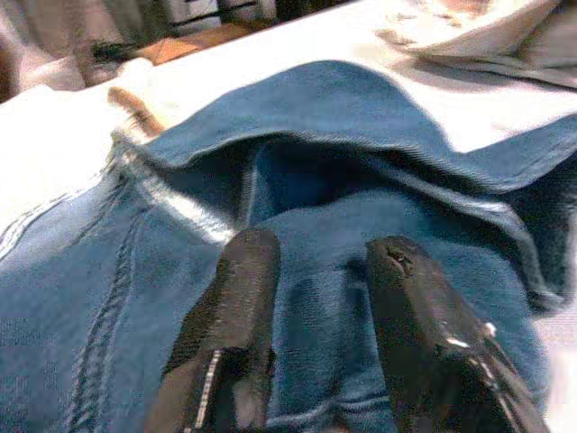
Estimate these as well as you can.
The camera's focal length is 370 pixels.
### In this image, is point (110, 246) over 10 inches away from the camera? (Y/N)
N

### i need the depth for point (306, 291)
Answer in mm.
112 millimeters

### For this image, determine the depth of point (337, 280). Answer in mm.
111 millimeters

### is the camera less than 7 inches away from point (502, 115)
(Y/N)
N

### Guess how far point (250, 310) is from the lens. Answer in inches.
2.6 inches

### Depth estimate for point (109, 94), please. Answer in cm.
32.1 centimeters

